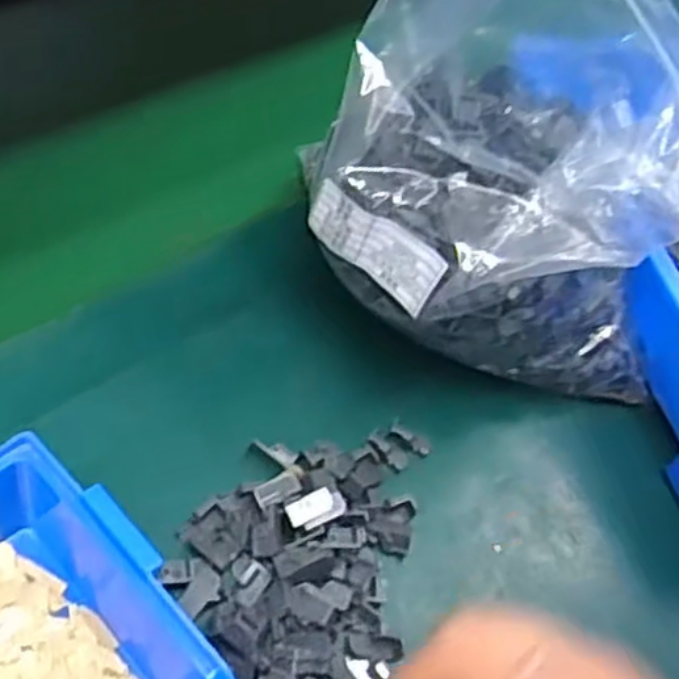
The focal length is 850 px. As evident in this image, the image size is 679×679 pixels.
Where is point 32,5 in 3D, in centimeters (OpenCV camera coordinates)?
(-23.1, -25.0, 60.9)

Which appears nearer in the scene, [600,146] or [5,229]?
[600,146]

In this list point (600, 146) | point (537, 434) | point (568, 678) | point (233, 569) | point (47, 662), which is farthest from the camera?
point (537, 434)

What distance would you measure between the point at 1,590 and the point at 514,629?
0.646ft

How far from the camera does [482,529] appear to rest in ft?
1.37

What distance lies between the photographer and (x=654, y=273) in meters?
0.44

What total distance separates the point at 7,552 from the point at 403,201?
0.23 metres

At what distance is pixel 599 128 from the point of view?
425 millimetres

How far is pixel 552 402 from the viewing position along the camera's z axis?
47.5cm

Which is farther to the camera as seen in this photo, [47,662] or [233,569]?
[233,569]

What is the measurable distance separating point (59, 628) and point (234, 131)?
0.34 m

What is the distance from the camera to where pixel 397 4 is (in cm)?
37.0

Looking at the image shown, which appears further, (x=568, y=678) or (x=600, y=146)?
(x=600, y=146)

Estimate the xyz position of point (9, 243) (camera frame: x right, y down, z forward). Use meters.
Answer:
(-0.182, -0.053, 0.455)

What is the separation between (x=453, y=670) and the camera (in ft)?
0.88

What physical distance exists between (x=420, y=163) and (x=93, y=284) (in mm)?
181

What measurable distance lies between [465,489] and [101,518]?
19.3 centimetres

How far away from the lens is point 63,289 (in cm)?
43.6

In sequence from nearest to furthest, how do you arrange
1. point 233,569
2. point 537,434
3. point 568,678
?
point 568,678, point 233,569, point 537,434

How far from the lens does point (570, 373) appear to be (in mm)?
457

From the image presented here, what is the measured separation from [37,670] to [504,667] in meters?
0.17

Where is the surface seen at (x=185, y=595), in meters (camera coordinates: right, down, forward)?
(-0.063, 0.104, 0.353)

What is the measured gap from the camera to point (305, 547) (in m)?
0.37
